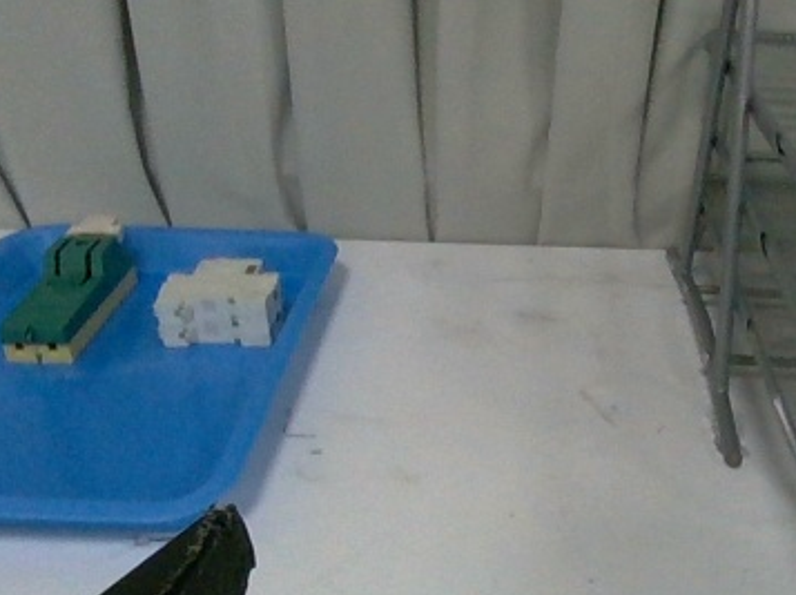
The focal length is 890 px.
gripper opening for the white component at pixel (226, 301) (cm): 8
